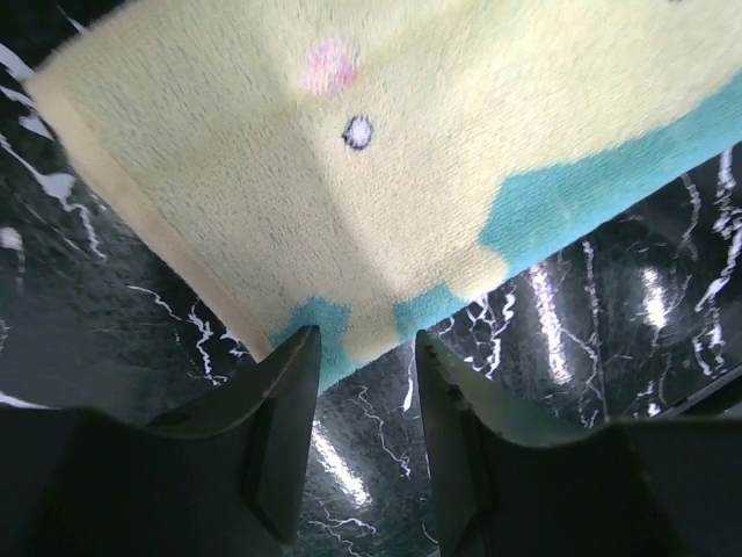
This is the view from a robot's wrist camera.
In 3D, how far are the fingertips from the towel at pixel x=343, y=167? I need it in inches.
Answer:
2.2 inches.
